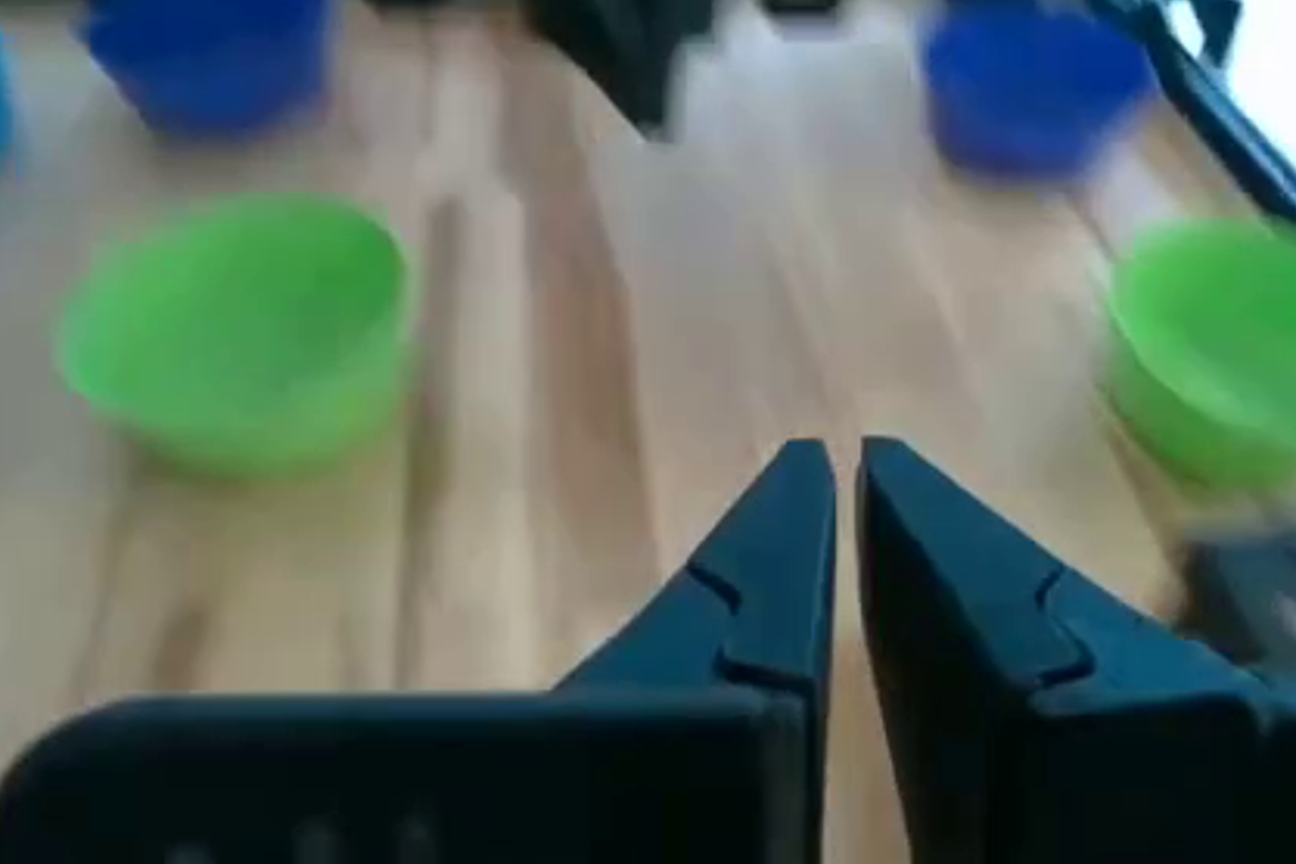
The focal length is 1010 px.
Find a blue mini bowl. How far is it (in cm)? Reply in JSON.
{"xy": [209, 26], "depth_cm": 54.4}
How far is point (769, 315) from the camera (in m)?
0.435
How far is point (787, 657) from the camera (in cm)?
6.1
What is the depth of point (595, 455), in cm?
37.7
